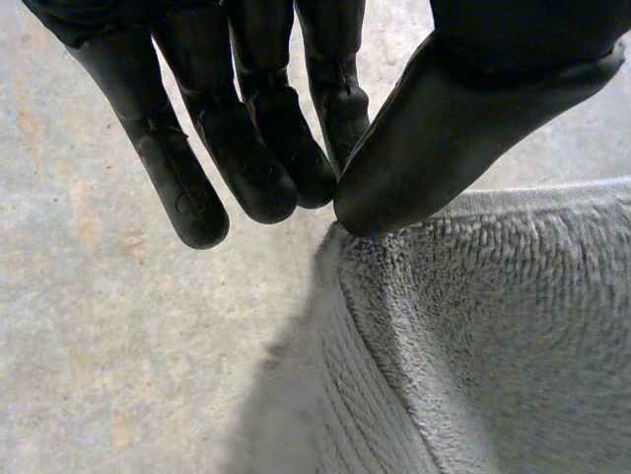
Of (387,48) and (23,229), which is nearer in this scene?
(23,229)

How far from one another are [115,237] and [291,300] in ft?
0.938

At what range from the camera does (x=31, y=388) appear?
1.625ft

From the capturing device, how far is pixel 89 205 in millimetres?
546

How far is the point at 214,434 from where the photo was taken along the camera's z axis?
57.8 cm

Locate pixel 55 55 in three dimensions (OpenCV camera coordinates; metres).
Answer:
(-0.374, -0.264, 0.550)

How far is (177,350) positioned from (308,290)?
0.227 metres

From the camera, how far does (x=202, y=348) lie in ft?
1.923

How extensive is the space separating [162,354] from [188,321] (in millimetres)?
58

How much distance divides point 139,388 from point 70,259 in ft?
0.672

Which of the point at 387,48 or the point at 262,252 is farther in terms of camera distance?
the point at 387,48

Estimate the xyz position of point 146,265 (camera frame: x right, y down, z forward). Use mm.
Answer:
(-250, 36, 568)

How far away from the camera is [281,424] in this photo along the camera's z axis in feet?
2.039

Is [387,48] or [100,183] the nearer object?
[100,183]

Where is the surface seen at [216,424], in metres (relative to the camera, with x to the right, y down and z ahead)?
(-0.151, 0.277, 0.581)

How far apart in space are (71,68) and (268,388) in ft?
1.852

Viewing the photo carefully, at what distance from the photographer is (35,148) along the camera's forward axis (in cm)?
52.7

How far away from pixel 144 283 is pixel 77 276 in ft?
0.284

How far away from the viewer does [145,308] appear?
56.0 cm

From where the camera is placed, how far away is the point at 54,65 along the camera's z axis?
0.547 meters

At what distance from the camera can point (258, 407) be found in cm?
61.0
